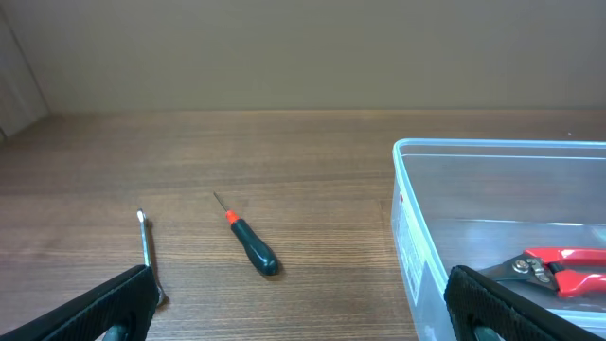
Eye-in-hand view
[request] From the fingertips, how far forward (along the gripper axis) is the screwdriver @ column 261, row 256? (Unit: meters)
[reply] 0.157 m
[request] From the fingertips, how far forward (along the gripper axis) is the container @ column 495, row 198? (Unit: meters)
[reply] 0.211 m
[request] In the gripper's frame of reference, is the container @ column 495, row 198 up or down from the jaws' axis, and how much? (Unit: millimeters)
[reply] down: 98 mm
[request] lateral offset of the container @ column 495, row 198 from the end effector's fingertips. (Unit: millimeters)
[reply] right: 206 mm
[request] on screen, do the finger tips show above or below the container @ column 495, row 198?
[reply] below
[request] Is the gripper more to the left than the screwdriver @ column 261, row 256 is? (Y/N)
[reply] N
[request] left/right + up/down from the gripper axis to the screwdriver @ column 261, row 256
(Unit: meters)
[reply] left: 0.039 m and down: 0.129 m
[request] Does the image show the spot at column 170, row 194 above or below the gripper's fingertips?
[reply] above
